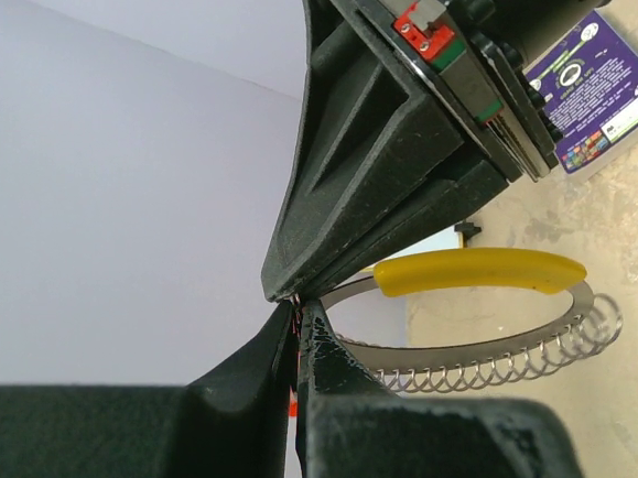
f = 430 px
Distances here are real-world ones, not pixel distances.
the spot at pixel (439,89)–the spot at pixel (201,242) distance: 63.7 cm.
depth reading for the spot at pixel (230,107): 79.9 cm.
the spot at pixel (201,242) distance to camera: 69.4 cm.
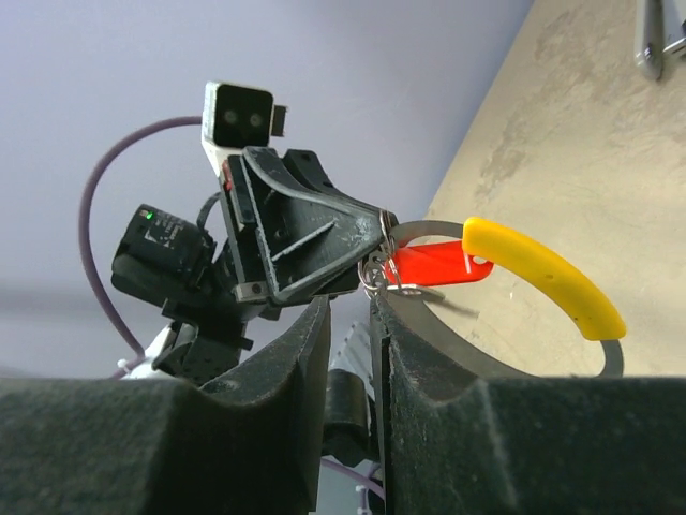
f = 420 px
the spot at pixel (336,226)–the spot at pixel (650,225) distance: 29.9 cm.
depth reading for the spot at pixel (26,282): 61.7 cm.
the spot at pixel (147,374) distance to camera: 36.6 cm.
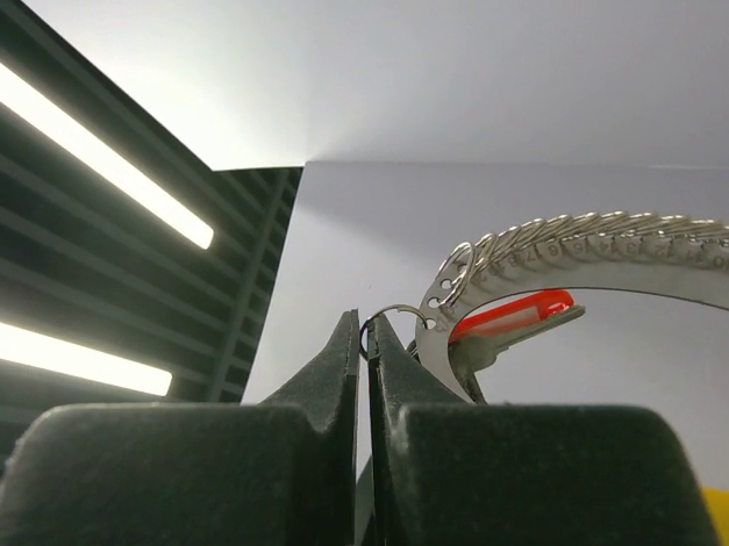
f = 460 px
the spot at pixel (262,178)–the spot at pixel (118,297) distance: 111.1 cm.
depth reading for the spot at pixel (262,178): 265.7 cm.
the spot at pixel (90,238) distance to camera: 171.0 cm.
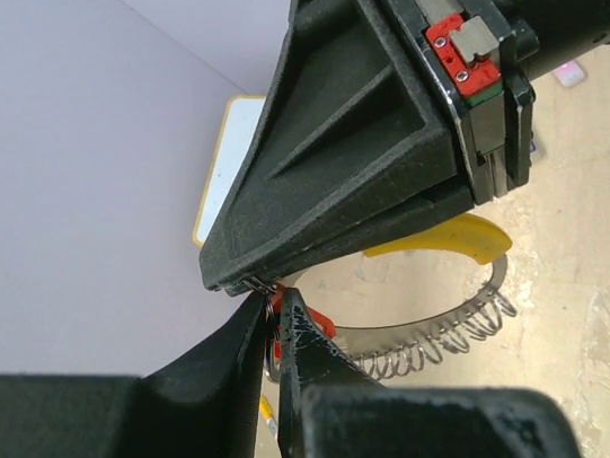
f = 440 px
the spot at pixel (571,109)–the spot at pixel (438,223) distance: 48.7 cm.
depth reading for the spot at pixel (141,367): 64.1 cm.
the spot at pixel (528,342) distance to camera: 45.5 cm.
